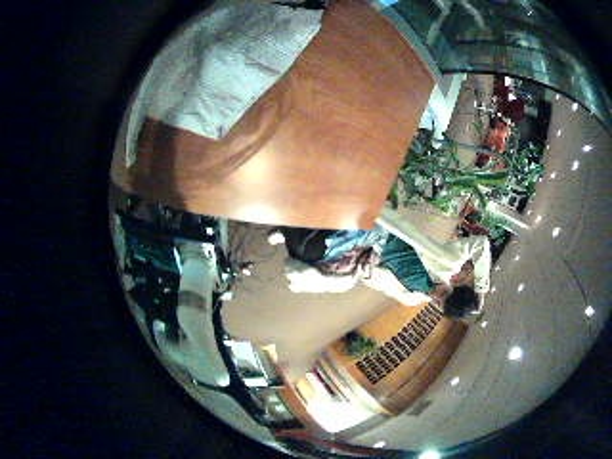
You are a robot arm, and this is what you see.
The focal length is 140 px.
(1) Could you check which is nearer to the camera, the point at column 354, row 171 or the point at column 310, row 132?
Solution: point at column 310, row 132
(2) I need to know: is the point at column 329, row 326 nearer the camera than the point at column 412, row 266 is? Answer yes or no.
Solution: No.
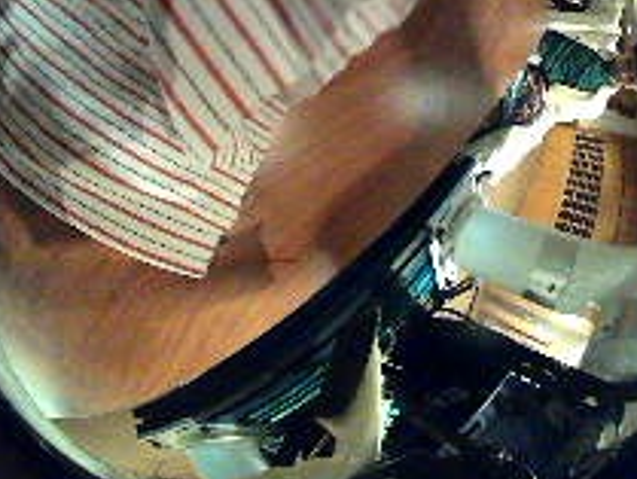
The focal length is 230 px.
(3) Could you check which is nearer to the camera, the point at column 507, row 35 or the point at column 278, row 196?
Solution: point at column 278, row 196
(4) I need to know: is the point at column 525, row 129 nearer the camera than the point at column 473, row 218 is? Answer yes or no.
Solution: No.
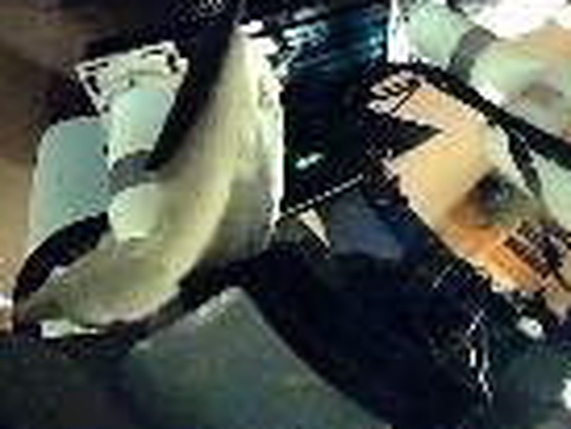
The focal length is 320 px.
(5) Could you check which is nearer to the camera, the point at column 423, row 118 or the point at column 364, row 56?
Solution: point at column 364, row 56
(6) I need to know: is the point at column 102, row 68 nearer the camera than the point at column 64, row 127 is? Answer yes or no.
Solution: Yes.
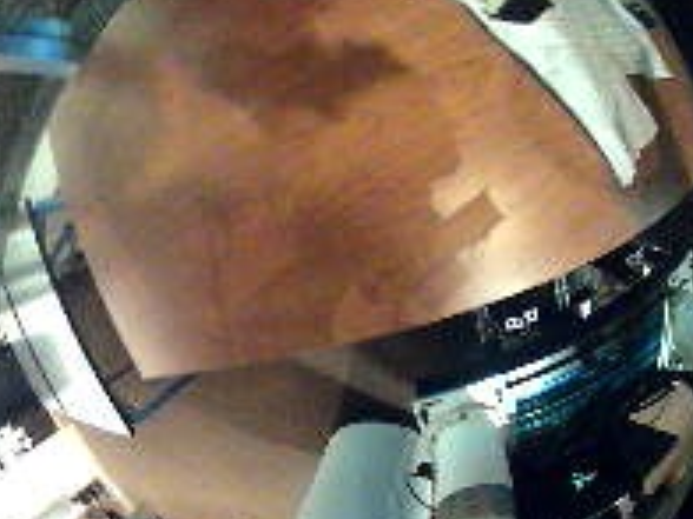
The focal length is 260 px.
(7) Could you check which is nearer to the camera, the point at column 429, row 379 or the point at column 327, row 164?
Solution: point at column 327, row 164
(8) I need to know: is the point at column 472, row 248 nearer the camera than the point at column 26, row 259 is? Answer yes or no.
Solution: Yes.
